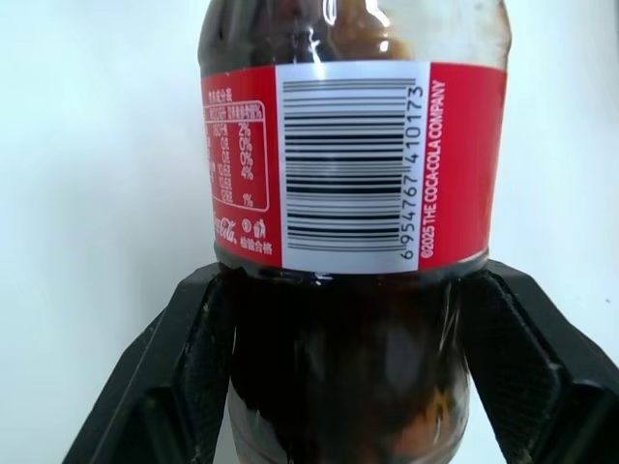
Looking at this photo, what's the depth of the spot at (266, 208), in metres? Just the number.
0.064

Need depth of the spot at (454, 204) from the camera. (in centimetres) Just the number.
6.5

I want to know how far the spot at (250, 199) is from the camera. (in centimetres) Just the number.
6.6

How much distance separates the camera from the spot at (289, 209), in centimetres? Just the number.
6.3

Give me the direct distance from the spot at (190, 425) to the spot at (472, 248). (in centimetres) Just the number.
5.9

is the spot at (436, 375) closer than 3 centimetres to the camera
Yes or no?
no

